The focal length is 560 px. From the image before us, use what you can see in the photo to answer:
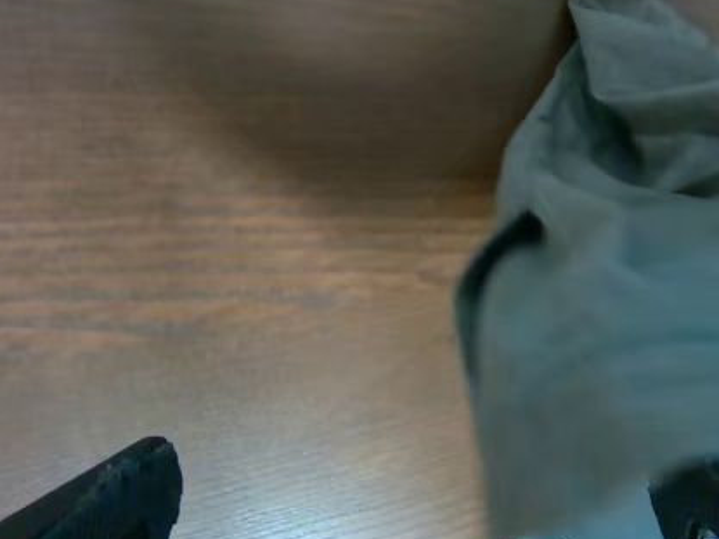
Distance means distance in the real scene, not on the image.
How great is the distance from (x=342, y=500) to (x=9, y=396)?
18.4 centimetres

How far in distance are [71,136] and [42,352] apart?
0.384ft

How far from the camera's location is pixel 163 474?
0.095 metres

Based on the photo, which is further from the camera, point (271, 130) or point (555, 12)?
point (555, 12)

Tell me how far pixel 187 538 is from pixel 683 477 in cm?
29.3

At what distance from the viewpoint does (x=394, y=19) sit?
1.281 feet

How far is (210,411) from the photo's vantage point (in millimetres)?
325

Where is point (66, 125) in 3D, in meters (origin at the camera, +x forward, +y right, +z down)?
(0.323, -0.158, -0.079)

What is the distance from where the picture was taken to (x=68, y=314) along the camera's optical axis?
1.020 ft

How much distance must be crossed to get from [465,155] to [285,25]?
0.481 feet

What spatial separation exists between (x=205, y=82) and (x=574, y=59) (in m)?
0.269

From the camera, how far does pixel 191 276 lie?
331 millimetres

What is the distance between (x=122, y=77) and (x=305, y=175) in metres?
0.116

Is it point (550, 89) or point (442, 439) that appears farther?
point (550, 89)

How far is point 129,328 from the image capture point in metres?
0.318

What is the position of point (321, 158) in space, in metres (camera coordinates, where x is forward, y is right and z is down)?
(0.362, -0.023, -0.070)

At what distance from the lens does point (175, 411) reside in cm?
31.9

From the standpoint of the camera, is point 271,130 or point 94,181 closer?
point 94,181

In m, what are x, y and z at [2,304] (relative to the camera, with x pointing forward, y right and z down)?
(0.303, -0.179, 0.018)

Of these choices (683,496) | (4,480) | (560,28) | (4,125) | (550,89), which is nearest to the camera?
(683,496)

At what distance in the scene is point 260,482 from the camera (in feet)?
1.074

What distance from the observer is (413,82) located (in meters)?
0.389

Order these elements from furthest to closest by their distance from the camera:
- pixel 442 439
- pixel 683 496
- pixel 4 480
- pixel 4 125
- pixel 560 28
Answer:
1. pixel 560 28
2. pixel 442 439
3. pixel 4 125
4. pixel 4 480
5. pixel 683 496
